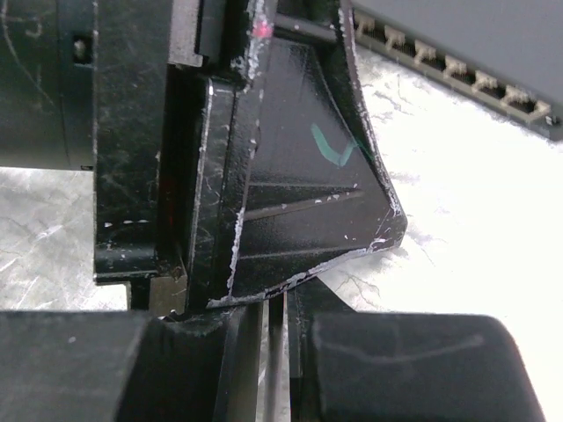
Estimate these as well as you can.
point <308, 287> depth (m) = 0.095
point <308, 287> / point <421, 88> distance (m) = 0.122
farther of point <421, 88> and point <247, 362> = point <421, 88>
